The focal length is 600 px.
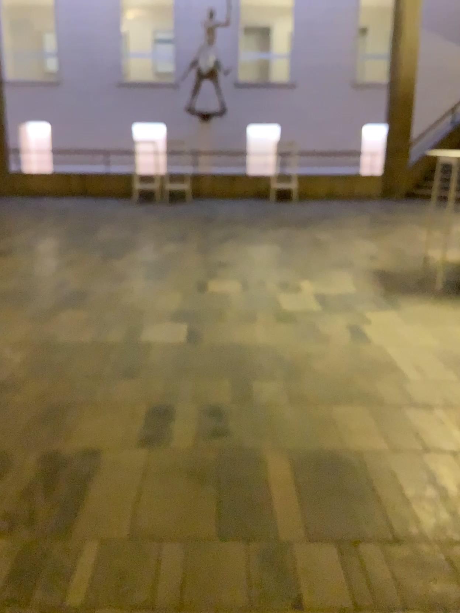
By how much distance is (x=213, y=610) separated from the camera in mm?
1772

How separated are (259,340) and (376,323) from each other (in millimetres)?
942

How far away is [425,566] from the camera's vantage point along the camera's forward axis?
1971mm

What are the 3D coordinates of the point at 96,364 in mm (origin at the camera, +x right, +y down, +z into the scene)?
(-793, 348, 3572)

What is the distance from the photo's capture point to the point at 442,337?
4.15 meters

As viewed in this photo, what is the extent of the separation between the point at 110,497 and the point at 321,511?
792 millimetres

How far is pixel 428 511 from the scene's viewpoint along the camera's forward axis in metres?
2.26

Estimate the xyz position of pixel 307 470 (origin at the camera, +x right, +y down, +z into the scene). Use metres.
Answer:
(0.32, 0.68, 2.51)

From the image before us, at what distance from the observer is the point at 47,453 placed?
260 cm

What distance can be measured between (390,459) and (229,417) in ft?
2.56

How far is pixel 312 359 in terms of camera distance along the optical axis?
373 centimetres

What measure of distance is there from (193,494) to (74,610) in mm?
668

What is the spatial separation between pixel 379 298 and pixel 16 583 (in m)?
3.80

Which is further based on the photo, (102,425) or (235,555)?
(102,425)

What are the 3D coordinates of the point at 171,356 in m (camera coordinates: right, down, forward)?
(-0.36, 0.31, 3.74)

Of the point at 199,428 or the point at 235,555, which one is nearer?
the point at 235,555

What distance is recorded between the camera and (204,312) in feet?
15.1

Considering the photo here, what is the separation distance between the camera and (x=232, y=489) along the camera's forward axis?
7.78 ft

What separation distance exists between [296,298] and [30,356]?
2.22 meters

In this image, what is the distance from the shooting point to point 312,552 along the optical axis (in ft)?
6.65
